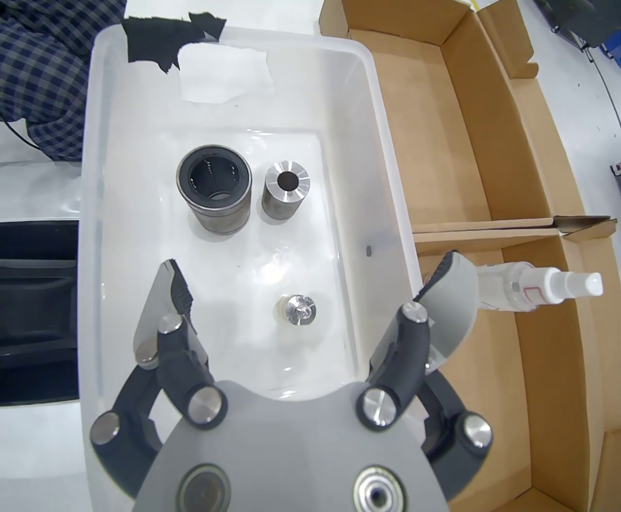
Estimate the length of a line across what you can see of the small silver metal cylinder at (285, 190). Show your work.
Real size ≈ 3.6 cm
Endpoints: (263, 187), (307, 194)
Apparent size = sqrt((307 - 263)^2 + (194 - 187)^2) = 45 px
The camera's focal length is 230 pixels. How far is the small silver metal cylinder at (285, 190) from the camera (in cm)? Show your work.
Depth = focal length * real size / apparent size = 230 * 3.6 / 45 = 18.4 cm
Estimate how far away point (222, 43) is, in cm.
15.2
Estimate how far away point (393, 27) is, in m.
0.31
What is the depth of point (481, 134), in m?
0.30
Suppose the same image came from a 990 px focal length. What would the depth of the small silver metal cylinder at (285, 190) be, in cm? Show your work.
Depth = focal length * real size / apparent size = 990 * 3.6 / 45 = 79.2 cm
